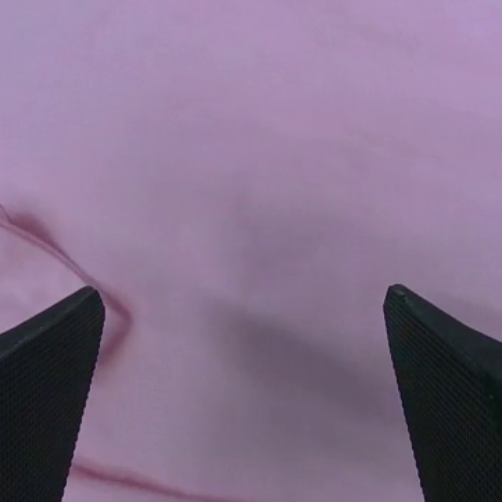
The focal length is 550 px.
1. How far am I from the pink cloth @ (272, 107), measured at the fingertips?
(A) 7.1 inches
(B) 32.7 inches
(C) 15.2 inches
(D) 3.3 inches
D
